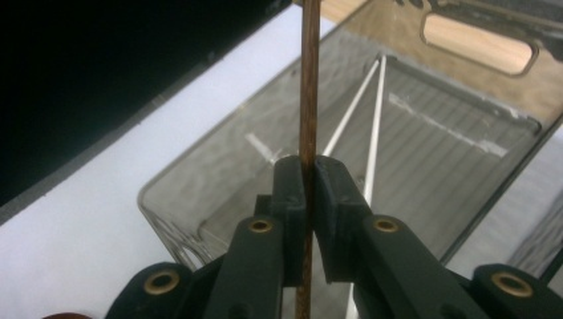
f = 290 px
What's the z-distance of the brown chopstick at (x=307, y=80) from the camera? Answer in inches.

3.9

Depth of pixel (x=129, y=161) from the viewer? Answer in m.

0.307

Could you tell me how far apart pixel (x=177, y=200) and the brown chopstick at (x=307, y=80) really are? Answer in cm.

15.5

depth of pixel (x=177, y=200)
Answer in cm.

21.4

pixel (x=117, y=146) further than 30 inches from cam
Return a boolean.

false

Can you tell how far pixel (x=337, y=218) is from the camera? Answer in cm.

7.4

